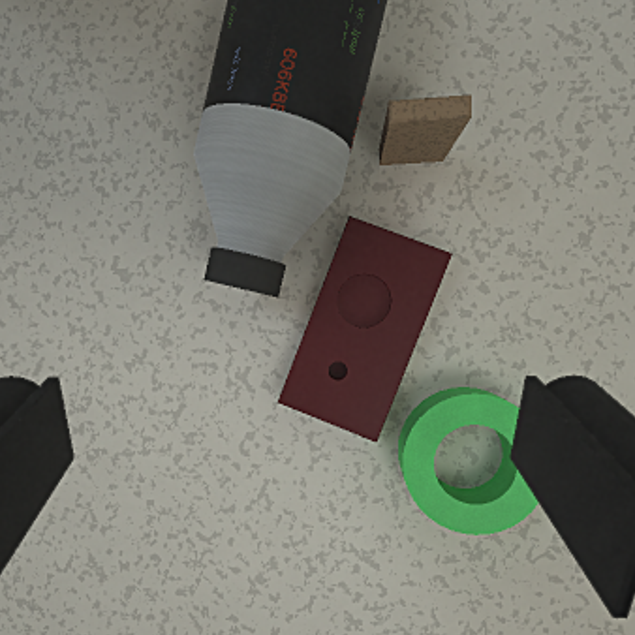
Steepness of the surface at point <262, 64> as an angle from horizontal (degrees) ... 9
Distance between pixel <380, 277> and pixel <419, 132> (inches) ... 2
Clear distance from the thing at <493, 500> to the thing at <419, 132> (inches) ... 4
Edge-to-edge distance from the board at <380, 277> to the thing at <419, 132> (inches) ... 1
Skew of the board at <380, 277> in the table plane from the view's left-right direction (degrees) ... 69
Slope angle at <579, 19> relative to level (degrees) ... 0
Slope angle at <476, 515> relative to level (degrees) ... 0
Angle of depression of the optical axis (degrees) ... 87
